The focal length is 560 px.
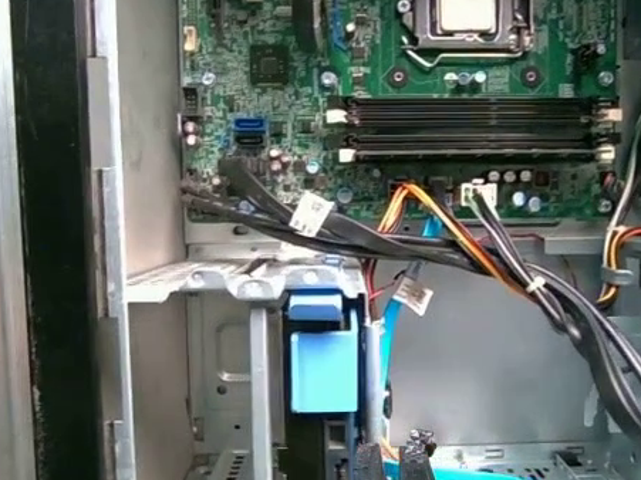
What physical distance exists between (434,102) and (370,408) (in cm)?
18.1

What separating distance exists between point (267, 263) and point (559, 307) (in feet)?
0.463

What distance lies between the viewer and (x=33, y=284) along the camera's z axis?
16.4cm

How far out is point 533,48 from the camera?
0.309 m

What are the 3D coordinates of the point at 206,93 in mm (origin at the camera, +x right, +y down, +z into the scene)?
(-62, -81, 314)

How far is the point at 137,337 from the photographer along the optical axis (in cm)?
25.1

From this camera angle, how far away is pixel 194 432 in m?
0.334

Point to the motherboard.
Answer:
(471, 29)

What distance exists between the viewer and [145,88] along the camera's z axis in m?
0.261

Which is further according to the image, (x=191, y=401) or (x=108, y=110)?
(x=191, y=401)

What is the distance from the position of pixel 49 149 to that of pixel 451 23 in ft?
0.741

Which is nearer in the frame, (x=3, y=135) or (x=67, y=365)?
(x=67, y=365)

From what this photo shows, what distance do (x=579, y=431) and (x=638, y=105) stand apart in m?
0.202

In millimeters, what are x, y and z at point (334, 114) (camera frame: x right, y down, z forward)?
(8, -66, 295)

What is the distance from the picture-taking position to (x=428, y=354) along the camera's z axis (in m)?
0.342

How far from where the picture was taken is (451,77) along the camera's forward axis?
0.310 metres

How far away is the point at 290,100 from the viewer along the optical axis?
1.029 ft

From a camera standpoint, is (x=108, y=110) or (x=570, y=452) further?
(x=570, y=452)
